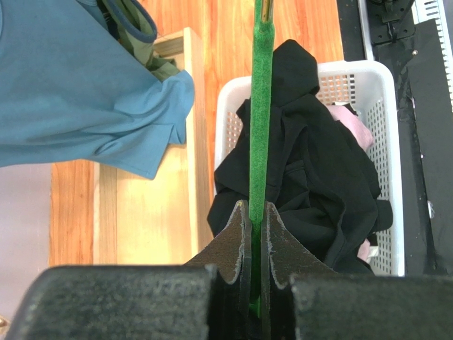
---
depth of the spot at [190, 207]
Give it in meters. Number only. 0.560
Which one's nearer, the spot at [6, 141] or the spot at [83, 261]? spot at [6, 141]
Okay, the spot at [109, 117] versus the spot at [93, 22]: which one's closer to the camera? spot at [93, 22]
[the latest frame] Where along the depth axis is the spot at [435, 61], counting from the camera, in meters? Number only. 0.464
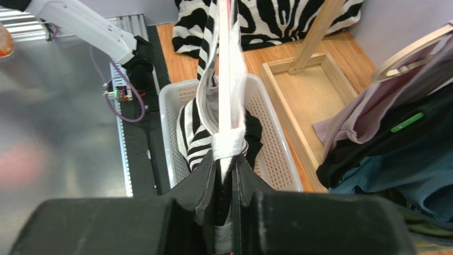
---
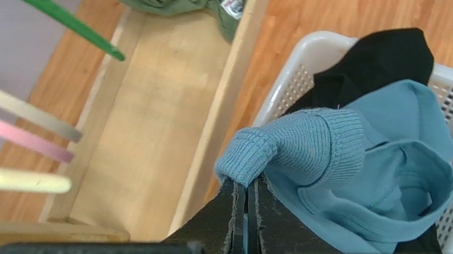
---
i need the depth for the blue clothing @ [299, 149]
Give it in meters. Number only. 0.139
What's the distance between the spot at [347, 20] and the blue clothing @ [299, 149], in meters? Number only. 0.512
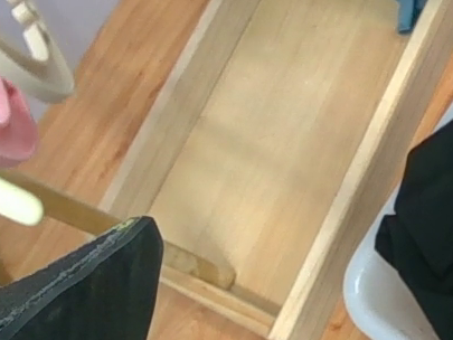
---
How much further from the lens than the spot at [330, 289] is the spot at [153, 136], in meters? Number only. 0.122
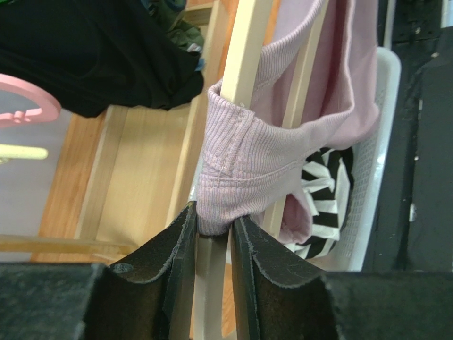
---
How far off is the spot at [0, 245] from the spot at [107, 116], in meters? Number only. 0.387
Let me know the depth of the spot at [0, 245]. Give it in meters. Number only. 0.382
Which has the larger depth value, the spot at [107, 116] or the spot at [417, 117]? spot at [107, 116]
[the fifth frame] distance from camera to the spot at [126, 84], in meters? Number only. 0.545
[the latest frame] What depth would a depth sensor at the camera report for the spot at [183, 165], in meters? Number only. 0.584
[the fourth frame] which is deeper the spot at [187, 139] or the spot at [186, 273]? spot at [187, 139]
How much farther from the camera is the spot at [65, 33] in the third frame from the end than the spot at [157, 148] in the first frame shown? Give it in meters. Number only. 0.136
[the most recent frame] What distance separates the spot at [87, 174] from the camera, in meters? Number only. 0.746
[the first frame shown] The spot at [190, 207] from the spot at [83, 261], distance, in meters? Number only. 0.328
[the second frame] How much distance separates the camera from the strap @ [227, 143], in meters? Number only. 0.116
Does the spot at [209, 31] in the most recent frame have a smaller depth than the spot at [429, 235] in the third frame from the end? no
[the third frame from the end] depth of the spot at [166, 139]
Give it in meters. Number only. 0.624
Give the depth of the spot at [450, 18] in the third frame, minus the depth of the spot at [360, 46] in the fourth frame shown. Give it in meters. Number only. -0.130
